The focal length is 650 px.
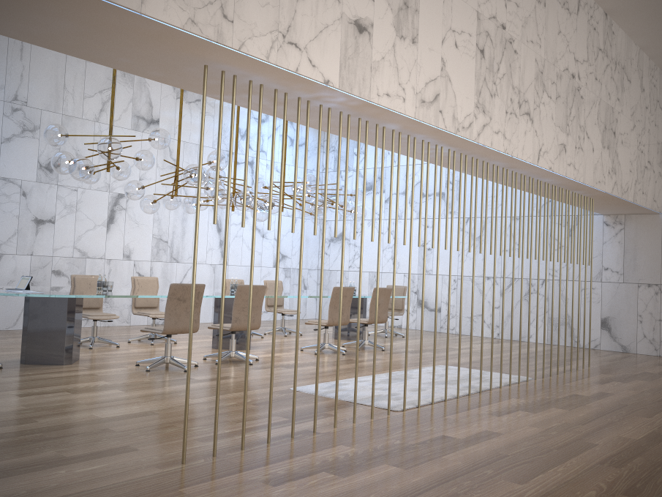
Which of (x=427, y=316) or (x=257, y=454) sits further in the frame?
(x=427, y=316)

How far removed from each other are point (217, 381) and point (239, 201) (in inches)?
204

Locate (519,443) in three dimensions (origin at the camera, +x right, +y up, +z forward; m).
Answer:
(1.40, -1.44, 4.83)

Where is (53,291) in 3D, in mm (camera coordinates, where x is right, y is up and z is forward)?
(-3134, -487, 7319)

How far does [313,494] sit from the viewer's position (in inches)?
138

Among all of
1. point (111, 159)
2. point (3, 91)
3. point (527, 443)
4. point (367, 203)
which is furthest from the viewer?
point (367, 203)

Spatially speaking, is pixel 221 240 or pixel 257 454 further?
pixel 221 240

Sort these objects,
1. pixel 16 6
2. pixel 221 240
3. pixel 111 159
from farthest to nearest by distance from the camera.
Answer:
1. pixel 221 240
2. pixel 111 159
3. pixel 16 6

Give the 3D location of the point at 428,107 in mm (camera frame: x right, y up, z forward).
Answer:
(829, 1197, 5514)

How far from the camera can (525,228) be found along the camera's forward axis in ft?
42.9

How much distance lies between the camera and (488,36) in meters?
6.35

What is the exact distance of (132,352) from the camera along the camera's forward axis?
8.73 metres

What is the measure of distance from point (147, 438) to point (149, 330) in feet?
10.3

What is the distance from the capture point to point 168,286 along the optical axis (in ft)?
42.9

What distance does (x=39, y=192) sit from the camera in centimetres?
1103

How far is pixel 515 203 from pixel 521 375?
2.31 m

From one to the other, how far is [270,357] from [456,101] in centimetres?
456

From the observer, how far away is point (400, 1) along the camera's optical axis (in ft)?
17.0

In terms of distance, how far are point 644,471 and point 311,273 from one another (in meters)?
12.4

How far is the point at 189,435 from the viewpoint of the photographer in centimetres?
461

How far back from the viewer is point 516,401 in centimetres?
650

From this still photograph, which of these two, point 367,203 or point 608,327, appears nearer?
point 608,327

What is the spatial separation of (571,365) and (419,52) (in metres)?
5.39
